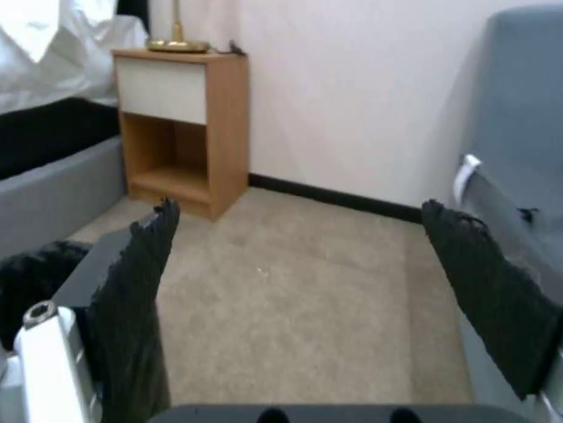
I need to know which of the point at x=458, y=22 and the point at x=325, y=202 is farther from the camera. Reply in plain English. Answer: The point at x=325, y=202 lies farther out.
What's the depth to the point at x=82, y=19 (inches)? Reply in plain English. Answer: Close to 40.3 inches.
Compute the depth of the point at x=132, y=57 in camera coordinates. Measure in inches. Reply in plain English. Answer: 40.0 inches or so.
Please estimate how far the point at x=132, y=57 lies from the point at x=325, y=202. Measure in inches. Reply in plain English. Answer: Roughly 33.2 inches.
